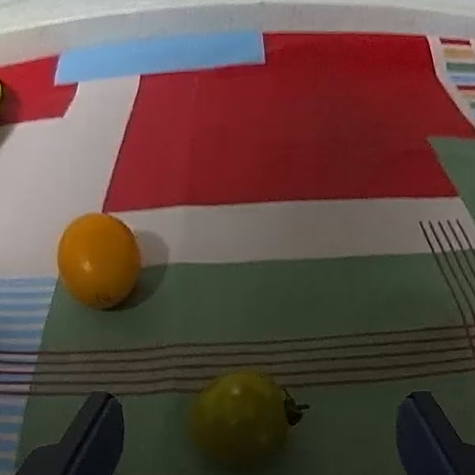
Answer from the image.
Of the green tomato seen at (241, 419) and the orange seen at (100, 261), the one sitting further away is the orange.
The orange seen at (100, 261) lies at a distance from the green tomato seen at (241, 419) of about 77 mm.
The breadth of the green tomato seen at (241, 419) is about 27 mm.
